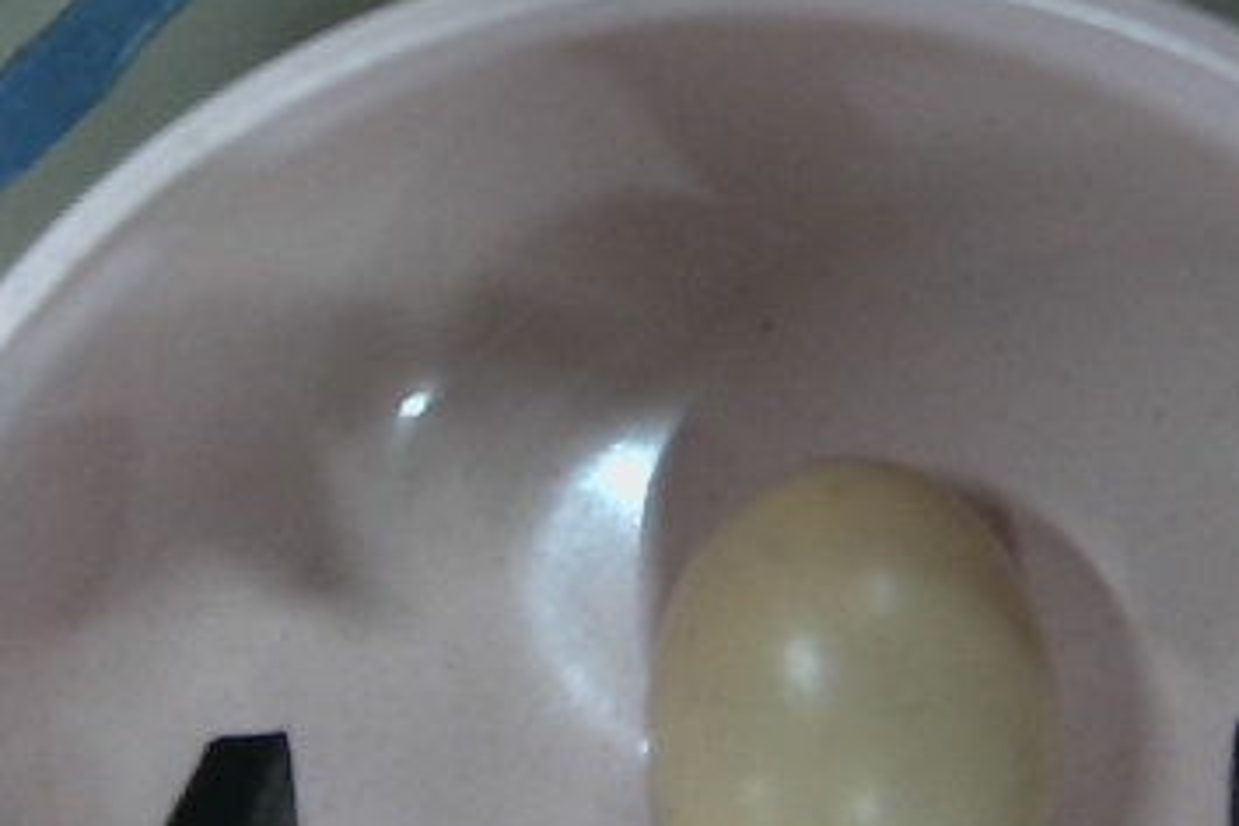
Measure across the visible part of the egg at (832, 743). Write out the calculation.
True size ~ 4.2 cm
Edge pixels: (652, 743), (1055, 743)
Apparent size = 1055 - 652 = 403 px
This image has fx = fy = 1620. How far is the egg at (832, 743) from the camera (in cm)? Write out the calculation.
Distance = focal length * true size / apparent size = 1620 * 4.2 / 403 = 16.9 cm
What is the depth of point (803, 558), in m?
0.169
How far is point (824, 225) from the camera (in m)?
0.169
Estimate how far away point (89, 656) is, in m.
0.146
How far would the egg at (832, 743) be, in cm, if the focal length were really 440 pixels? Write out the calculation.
Distance = focal length * true size / apparent size = 440 * 4.2 / 403 = 4.6 cm
